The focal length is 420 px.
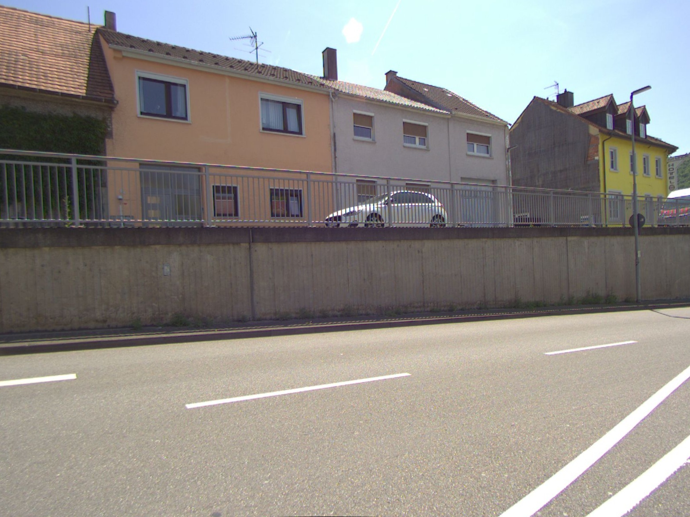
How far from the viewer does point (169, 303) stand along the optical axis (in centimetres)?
850

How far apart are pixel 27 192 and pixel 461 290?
13.6 meters

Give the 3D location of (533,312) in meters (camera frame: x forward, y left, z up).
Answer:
(13.02, -5.70, -1.56)

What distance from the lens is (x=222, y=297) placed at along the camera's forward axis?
904 centimetres

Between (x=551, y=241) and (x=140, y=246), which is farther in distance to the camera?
(x=551, y=241)

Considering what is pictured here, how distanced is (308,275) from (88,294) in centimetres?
459

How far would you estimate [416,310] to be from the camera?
11.9m

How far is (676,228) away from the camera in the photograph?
67.3 ft

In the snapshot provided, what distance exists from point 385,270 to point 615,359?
18.6 feet

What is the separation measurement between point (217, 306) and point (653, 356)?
802 centimetres

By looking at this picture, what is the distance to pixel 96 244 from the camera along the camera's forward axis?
7.75 metres

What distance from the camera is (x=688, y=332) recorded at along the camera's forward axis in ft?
32.0

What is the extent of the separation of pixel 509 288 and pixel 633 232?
8.13 meters

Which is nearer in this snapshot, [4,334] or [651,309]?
[4,334]

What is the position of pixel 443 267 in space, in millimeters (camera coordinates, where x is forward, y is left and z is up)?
(12555, -2864, -262)

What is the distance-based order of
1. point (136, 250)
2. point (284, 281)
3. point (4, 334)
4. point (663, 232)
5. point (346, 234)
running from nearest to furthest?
point (4, 334)
point (136, 250)
point (284, 281)
point (346, 234)
point (663, 232)

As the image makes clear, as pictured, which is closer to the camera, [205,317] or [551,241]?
[205,317]

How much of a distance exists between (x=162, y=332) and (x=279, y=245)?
129 inches

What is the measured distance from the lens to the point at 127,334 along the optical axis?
24.0 ft

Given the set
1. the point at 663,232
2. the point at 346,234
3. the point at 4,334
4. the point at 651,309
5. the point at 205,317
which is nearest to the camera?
the point at 4,334

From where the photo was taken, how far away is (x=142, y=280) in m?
8.21

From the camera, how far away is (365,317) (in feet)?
33.4

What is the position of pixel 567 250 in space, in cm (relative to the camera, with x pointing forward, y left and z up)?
(1598, -823, 29)
